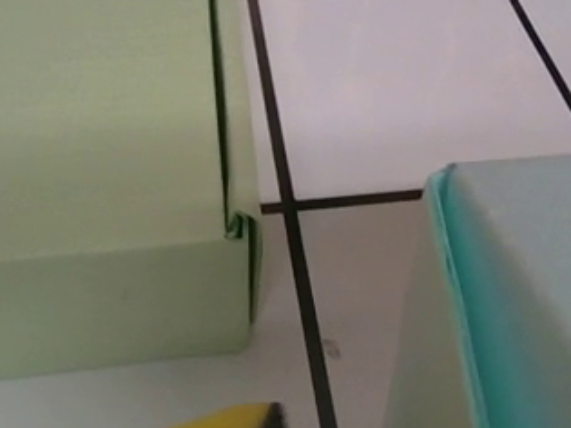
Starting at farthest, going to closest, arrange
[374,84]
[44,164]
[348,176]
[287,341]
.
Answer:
[374,84], [348,176], [287,341], [44,164]

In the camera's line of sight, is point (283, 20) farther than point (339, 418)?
Yes

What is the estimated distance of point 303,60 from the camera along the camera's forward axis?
0.780 ft

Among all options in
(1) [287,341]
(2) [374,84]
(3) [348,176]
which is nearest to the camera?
(1) [287,341]

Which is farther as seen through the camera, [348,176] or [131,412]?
[348,176]

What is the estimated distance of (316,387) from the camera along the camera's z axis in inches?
6.59

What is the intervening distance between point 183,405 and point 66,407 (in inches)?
0.99

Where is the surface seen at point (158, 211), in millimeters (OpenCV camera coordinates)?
(-25, -1, 147)

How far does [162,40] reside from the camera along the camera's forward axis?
17.9 centimetres

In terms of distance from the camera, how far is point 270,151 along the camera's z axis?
21.2cm

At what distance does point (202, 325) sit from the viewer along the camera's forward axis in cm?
16.3

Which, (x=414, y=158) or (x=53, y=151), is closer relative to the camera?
(x=53, y=151)

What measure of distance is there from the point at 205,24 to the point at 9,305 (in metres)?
0.082

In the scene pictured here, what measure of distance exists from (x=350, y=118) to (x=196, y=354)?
90 mm

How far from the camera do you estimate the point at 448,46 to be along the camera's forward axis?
9.66 inches

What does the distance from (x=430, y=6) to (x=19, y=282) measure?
0.589ft

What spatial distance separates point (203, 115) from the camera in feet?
0.538

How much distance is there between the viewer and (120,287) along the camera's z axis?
0.149m

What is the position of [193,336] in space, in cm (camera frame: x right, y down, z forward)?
(-2.0, 2.7, 16.6)

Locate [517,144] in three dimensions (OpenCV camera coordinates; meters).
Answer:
(0.073, -0.022, 0.217)

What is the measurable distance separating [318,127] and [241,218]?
8.0 cm

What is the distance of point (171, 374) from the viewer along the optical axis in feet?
0.555

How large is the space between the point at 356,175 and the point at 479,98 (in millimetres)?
55
